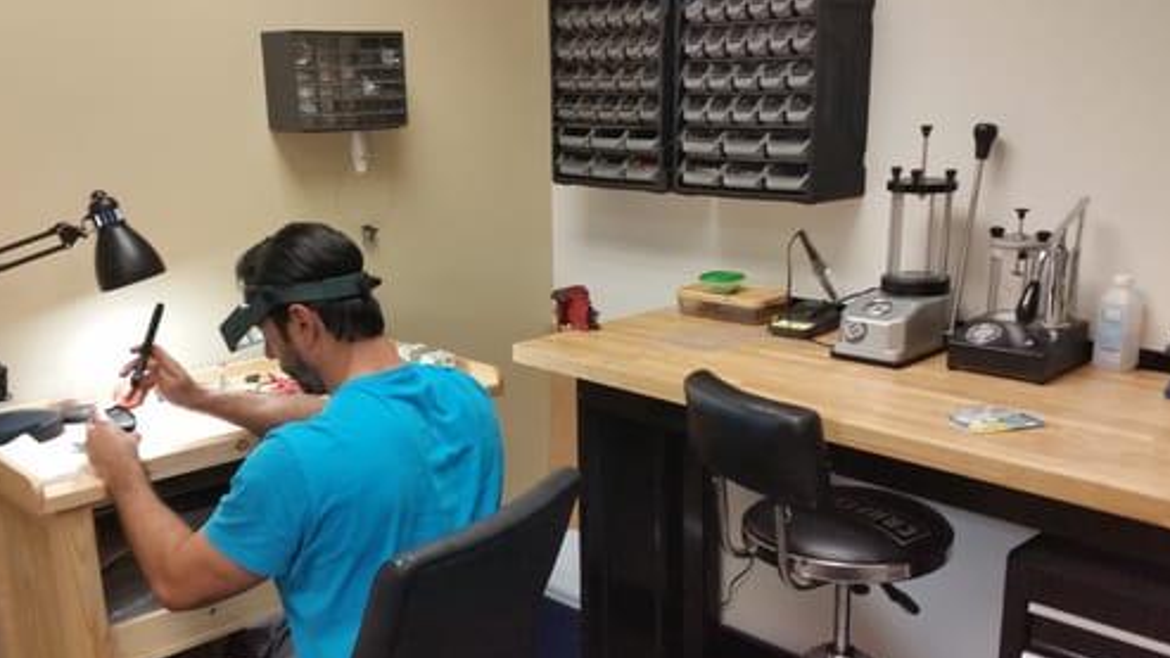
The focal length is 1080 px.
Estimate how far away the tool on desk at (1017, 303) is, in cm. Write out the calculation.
Edge pixels: (1017, 208), (1017, 381)
Actual span ~ 31.7 cm
Apparent span = 381 - 208 = 173 px
Distance = focal length * actual span / apparent span = 1080 * 31.7 / 173 = 197.9 cm
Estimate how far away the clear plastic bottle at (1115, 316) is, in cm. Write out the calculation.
Edge pixels: (1125, 273), (1113, 371)
Actual span ~ 18.0 cm
Apparent span = sqrt((1125 - 1113)**2 + (371 - 273)**2) = 99 px
Distance = focal length * actual span / apparent span = 1080 * 18.0 / 99 = 196.4 cm
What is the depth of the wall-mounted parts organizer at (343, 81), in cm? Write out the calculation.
Edge pixels: (264, 78), (406, 78)
Actual span ~ 32.5 cm
Apparent span = 406 - 264 = 142 px
Distance = focal length * actual span / apparent span = 1080 * 32.5 / 142 = 247.2 cm
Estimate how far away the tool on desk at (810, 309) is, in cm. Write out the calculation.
Edge pixels: (804, 229), (778, 336)
Actual span ~ 24.1 cm
Apparent span = sqrt((804 - 778)**2 + (336 - 229)**2) = 110 px
Distance = focal length * actual span / apparent span = 1080 * 24.1 / 110 = 236.6 cm
